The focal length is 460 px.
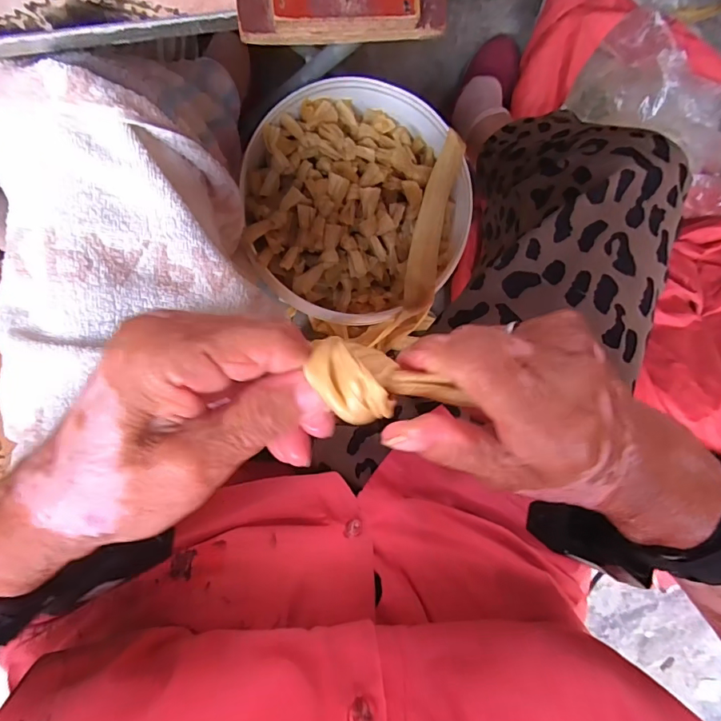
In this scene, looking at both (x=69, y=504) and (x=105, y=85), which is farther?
(x=105, y=85)

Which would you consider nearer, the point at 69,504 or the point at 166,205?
the point at 69,504

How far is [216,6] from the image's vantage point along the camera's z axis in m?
0.27

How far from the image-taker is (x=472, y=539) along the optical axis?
0.956ft

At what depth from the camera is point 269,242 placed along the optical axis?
1.619ft

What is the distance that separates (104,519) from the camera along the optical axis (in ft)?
0.49

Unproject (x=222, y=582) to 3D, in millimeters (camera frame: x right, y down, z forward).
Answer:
(-72, 116, 241)

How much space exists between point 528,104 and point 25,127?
674 mm

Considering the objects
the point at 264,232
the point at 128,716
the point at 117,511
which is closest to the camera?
the point at 117,511

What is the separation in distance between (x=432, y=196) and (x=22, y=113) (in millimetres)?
371

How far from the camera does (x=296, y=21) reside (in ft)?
0.83

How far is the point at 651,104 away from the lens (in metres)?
0.71

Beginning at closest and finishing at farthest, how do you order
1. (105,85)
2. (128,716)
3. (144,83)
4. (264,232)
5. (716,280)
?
1. (128,716)
2. (105,85)
3. (144,83)
4. (264,232)
5. (716,280)

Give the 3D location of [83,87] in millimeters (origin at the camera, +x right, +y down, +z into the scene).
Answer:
(-168, -165, 280)

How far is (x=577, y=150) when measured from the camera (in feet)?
1.24

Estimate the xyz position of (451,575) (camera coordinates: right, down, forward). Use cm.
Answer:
(5.1, 12.0, 25.8)

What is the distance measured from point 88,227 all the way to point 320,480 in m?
0.21

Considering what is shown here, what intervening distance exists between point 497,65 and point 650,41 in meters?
0.24

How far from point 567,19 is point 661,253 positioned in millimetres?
549

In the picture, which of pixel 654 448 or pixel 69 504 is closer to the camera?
pixel 69 504

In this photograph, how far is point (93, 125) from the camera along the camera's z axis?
28.9cm

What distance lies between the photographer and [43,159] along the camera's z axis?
294 mm

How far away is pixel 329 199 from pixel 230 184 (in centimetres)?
13.5
